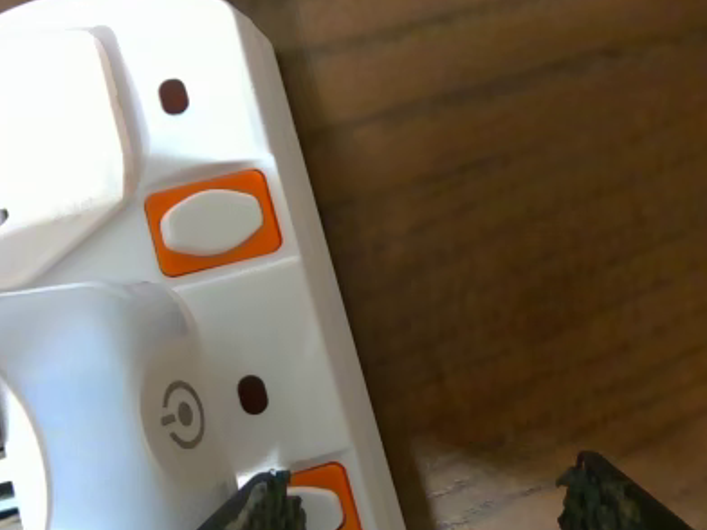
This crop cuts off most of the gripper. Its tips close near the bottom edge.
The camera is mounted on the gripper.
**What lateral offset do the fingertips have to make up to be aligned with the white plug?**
Left by 0.071 meters

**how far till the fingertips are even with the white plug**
0.035 meters

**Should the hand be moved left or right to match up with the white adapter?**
Left

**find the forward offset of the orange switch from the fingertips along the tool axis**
0.006 meters

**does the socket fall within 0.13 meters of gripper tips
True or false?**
True

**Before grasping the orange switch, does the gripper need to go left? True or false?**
True

